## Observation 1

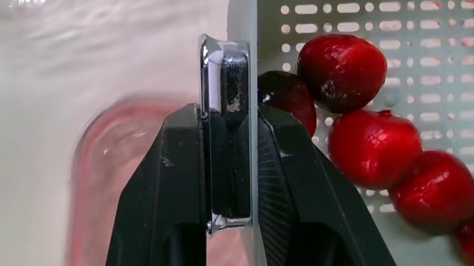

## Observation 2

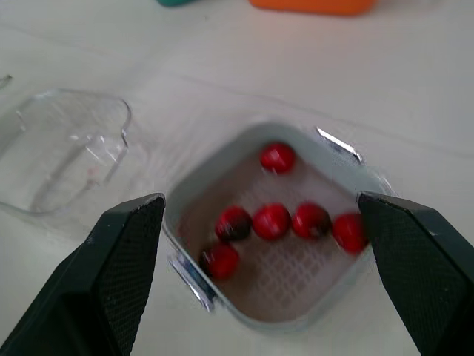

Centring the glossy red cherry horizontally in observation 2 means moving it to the left.
